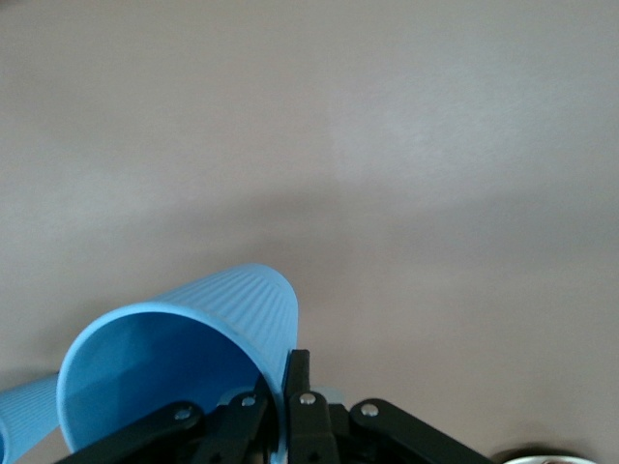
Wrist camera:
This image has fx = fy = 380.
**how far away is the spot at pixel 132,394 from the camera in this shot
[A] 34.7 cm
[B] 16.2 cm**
B

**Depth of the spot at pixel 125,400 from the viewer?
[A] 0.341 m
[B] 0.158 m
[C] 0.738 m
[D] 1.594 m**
B

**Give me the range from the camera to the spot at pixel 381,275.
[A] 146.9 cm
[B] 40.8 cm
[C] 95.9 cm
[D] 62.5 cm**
B

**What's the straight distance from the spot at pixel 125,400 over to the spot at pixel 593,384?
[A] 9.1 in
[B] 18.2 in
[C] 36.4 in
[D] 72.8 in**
B

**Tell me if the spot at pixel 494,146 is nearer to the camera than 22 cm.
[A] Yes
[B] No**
B

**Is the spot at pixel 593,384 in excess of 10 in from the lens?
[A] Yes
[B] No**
A

